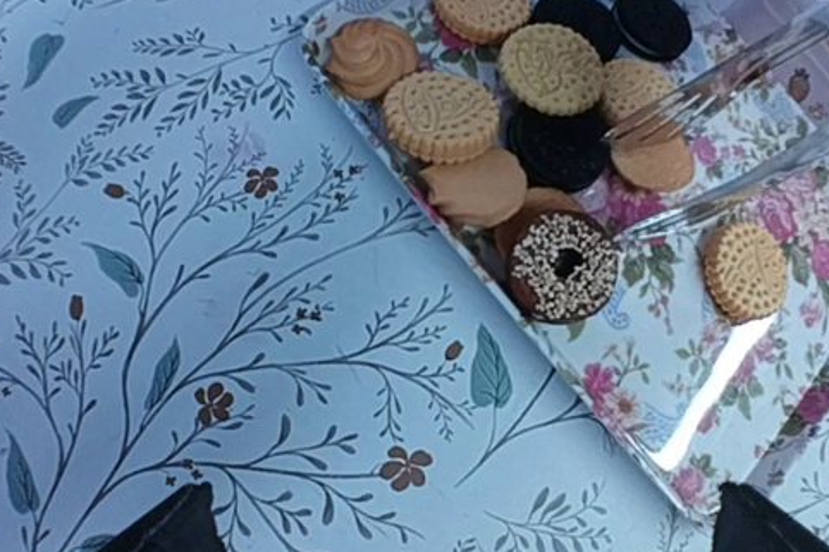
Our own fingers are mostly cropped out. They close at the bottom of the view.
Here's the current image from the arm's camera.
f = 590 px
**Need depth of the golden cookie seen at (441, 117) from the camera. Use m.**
0.230 meters

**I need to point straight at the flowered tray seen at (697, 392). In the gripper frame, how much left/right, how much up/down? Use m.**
right 0.103 meters, down 0.082 meters

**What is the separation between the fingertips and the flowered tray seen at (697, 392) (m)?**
0.180 meters

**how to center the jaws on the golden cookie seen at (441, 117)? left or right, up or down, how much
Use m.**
left 0.010 meters, up 0.028 meters

